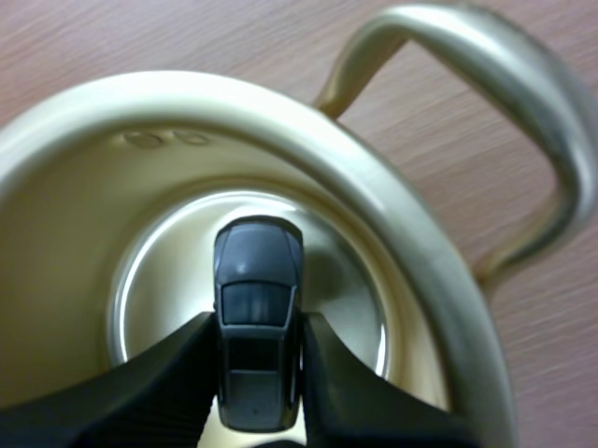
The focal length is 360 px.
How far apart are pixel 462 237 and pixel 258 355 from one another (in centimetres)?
8.9

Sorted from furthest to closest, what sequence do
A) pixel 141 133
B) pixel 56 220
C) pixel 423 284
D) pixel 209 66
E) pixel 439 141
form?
pixel 209 66
pixel 439 141
pixel 56 220
pixel 141 133
pixel 423 284

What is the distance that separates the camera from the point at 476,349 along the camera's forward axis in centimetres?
7.3

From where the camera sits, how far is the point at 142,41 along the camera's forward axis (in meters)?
0.167

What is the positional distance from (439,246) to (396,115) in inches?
3.34

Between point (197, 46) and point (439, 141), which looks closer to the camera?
point (439, 141)

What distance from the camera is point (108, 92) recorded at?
0.089m

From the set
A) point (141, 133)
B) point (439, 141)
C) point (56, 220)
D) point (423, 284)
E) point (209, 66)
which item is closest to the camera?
point (423, 284)

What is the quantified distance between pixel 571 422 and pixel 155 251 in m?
0.175

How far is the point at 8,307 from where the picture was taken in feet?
0.387

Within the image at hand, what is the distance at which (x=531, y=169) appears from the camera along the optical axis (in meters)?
0.133

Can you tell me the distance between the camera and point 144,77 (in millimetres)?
86

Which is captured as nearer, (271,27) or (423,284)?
(423,284)

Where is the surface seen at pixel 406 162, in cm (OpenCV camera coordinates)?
(4.2, -2.6, 14.2)

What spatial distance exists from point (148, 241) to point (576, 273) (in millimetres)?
169

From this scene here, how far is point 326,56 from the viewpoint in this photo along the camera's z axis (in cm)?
14.8

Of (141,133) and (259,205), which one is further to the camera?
(259,205)

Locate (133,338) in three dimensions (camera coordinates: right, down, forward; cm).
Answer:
(-7.5, 5.0, 16.2)

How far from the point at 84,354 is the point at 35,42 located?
155mm

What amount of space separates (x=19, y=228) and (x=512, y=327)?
0.563 ft

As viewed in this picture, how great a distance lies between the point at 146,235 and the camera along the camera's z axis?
0.512 ft

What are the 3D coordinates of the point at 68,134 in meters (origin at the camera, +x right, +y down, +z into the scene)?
(-0.061, -0.025, 0.095)

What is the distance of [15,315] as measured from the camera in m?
0.121
